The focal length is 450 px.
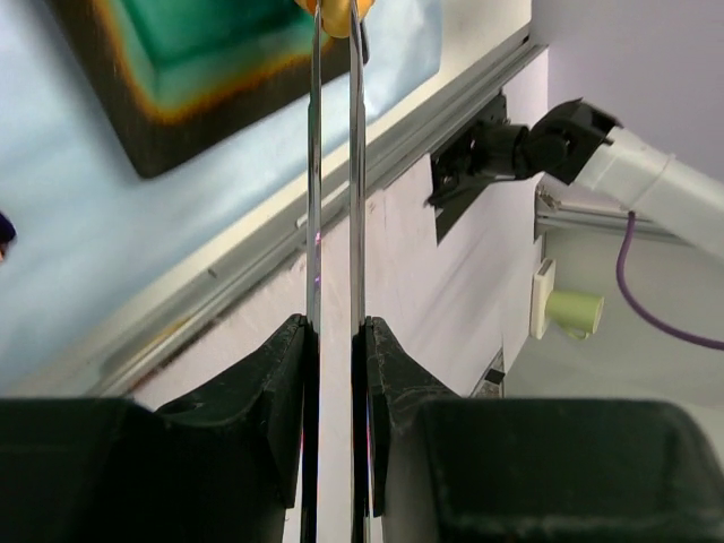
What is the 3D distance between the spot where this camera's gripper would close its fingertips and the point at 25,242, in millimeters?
165

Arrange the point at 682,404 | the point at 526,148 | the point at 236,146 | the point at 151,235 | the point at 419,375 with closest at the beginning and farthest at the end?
the point at 419,375
the point at 151,235
the point at 236,146
the point at 526,148
the point at 682,404

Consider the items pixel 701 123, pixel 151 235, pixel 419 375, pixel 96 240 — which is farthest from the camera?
pixel 701 123

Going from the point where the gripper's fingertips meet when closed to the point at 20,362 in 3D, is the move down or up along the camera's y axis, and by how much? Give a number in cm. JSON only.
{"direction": "down", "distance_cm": 2.6}

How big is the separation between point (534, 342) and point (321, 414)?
31.93 inches

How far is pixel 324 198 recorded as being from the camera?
37.3 centimetres

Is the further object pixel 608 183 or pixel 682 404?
pixel 682 404

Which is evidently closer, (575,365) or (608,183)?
(608,183)

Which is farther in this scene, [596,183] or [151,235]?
[596,183]

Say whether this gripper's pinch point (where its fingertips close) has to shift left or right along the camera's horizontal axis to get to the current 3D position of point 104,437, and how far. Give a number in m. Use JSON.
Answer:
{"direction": "left", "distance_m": 0.016}

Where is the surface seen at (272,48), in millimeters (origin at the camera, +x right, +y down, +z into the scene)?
(-52, -146, 283)

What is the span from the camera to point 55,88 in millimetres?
204

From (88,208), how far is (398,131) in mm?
299

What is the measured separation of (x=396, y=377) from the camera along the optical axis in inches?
3.60

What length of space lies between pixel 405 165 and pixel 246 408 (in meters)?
0.409

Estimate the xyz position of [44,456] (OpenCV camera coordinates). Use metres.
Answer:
(-0.022, 0.013, 0.032)

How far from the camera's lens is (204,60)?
0.818 ft

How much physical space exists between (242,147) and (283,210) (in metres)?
0.061

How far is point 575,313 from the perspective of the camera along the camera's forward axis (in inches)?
37.24

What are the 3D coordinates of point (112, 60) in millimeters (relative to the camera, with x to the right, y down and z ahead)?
(-112, -101, 205)

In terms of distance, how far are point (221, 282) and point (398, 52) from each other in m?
0.260

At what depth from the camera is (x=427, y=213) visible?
51.1 centimetres

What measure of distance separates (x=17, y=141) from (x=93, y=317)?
0.311 feet

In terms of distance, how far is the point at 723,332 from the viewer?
81.4cm

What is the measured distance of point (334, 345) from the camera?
42.1 cm

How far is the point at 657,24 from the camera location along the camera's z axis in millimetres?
612

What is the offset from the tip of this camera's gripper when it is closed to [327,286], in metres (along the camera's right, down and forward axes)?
(-0.018, -0.007, 0.245)
